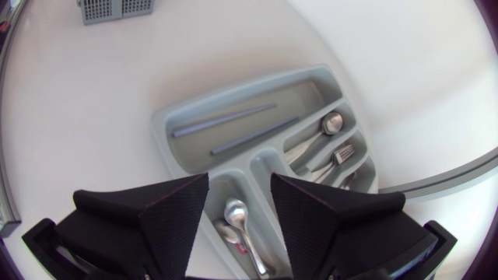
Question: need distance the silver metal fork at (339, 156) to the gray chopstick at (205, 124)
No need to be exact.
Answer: roughly 275 mm

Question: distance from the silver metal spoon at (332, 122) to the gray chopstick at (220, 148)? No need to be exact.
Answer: The distance is about 241 mm.

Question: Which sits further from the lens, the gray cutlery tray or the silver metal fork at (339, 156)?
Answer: Looks like the silver metal fork.

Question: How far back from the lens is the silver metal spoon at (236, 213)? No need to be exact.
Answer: Maybe 197 mm.

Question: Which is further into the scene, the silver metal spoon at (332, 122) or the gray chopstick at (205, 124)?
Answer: Farther: the silver metal spoon

